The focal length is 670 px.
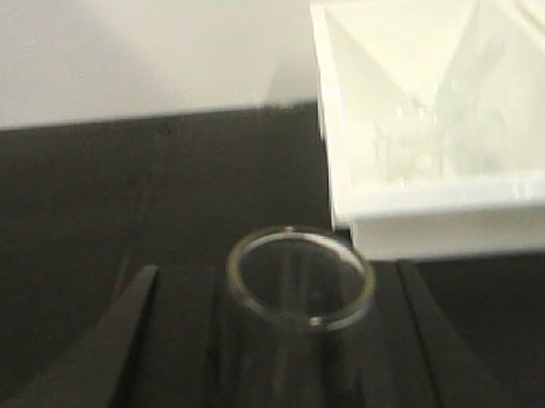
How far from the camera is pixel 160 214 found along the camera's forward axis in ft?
1.682

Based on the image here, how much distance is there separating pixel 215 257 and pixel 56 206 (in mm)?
162

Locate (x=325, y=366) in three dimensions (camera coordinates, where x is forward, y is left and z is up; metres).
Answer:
(0.089, -0.007, -0.021)

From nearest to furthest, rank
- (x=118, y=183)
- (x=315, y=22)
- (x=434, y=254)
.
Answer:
(x=434, y=254), (x=315, y=22), (x=118, y=183)

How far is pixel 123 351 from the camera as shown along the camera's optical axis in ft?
0.286

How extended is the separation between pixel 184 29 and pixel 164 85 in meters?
0.063

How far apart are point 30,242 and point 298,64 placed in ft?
0.971

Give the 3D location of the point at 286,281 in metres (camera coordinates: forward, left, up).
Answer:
(0.098, -0.002, -0.011)

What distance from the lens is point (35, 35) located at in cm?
62.7

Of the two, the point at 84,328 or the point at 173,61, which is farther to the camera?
the point at 173,61

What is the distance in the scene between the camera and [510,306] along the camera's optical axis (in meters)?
0.390

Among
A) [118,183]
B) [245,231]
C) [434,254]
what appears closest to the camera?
[434,254]

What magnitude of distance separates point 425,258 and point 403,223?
36 mm

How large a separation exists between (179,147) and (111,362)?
526 millimetres

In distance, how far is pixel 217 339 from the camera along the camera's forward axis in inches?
3.70

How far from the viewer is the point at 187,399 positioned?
0.083m

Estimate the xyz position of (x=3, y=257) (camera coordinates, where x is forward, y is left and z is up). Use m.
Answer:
(0.488, 0.194, -0.038)

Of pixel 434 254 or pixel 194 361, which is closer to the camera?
pixel 194 361

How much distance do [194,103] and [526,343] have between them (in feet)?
1.334

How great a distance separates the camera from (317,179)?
0.529 m

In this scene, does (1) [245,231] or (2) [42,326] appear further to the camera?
(1) [245,231]

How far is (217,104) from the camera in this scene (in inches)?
26.07

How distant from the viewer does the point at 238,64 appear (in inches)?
25.18
